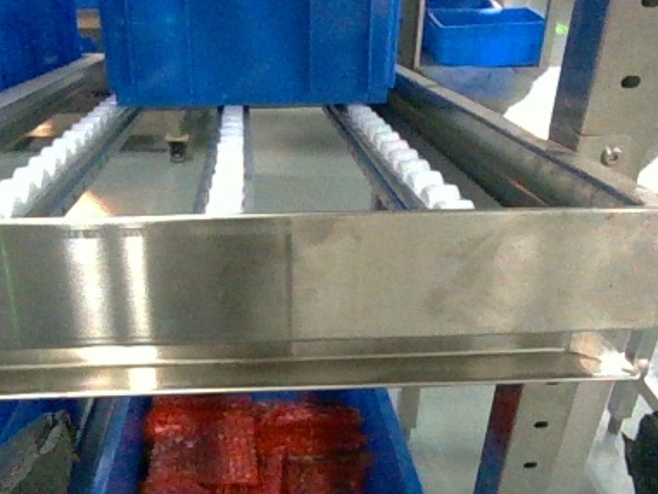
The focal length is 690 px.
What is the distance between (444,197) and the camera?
465 millimetres

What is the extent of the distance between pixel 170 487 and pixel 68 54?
2.304 ft

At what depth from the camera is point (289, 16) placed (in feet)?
2.532

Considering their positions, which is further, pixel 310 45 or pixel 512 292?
pixel 310 45

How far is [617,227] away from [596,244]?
0.042 ft

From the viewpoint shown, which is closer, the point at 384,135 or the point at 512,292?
the point at 512,292

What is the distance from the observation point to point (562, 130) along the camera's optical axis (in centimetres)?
50.1

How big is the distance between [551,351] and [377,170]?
0.910 feet

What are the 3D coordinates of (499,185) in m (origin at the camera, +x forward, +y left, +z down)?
(0.563, -0.135, -0.048)

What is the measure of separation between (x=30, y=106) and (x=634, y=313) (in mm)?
626

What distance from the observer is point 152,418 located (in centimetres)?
93.3

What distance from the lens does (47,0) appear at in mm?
991

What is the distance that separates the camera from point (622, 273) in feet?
1.194

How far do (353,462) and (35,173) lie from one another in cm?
59.5

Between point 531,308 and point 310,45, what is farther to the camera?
point 310,45

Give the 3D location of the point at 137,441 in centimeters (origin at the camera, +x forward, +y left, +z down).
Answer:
(87.6, 24.9, 25.3)

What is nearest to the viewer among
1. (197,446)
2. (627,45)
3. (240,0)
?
(627,45)

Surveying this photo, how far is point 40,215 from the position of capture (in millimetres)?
488

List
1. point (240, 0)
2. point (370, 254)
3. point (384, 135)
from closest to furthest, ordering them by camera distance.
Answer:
point (370, 254) → point (384, 135) → point (240, 0)

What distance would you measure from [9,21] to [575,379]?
779mm

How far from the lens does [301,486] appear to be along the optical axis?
34.30 inches

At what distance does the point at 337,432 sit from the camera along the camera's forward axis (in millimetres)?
941

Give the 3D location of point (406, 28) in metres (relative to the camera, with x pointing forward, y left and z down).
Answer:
(1.061, -0.114, -0.326)
